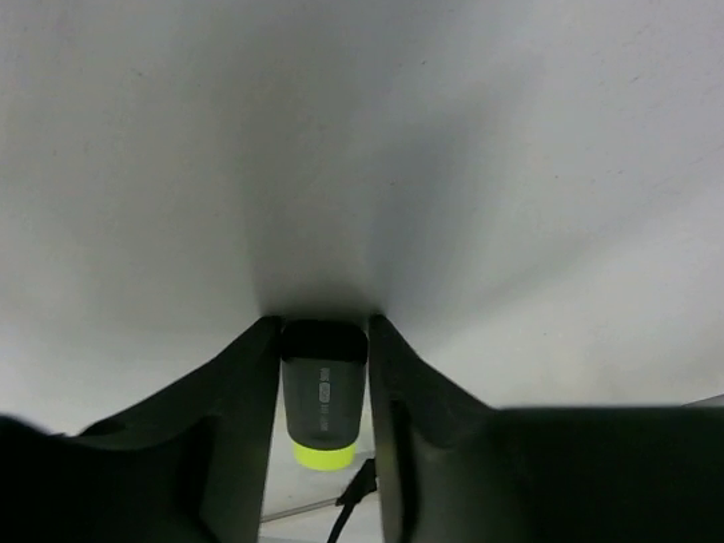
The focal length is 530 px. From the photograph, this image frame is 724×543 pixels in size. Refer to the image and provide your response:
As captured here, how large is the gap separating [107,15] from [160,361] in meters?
0.122

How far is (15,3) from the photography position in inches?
2.74

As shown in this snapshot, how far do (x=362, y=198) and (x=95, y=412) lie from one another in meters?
0.169

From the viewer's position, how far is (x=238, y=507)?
0.093m

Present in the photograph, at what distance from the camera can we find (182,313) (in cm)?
14.3

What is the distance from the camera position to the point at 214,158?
9.5cm

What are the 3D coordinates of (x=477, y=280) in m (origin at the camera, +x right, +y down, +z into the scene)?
(0.028, 0.002, 0.131)

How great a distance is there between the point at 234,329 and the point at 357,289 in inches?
1.64

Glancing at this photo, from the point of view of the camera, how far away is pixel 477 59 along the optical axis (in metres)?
0.079

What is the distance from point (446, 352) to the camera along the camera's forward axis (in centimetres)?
16.6

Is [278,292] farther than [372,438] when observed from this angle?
No

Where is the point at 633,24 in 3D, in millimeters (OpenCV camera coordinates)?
(39, -35, 75)

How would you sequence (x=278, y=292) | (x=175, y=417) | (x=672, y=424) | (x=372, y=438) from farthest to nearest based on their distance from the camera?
(x=372, y=438) > (x=278, y=292) > (x=175, y=417) > (x=672, y=424)

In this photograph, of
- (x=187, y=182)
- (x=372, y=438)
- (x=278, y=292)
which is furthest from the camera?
(x=372, y=438)

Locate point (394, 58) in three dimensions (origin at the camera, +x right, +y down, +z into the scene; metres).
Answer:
(0.005, -0.032, 0.079)

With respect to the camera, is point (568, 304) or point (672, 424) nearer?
point (672, 424)

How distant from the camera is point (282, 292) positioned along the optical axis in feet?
0.439

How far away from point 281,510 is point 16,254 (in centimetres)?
35.2

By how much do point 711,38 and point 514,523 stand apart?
0.078m

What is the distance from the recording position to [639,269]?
128mm

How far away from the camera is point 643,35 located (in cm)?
7.6

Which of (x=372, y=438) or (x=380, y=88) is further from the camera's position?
(x=372, y=438)

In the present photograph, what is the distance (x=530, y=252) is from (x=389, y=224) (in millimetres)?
35
